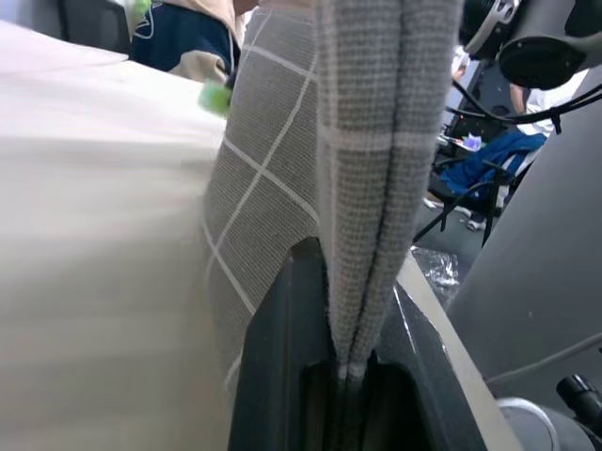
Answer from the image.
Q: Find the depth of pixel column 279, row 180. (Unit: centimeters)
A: Looks like 12.1 cm.
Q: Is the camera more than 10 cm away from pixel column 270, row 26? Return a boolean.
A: True
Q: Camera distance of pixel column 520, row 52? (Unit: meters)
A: Approximately 0.297 m.
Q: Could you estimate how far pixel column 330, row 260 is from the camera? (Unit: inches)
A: 2.5 in or so.
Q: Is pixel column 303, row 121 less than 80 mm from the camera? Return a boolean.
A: False
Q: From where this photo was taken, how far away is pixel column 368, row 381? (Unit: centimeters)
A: About 6.0 cm from the camera.
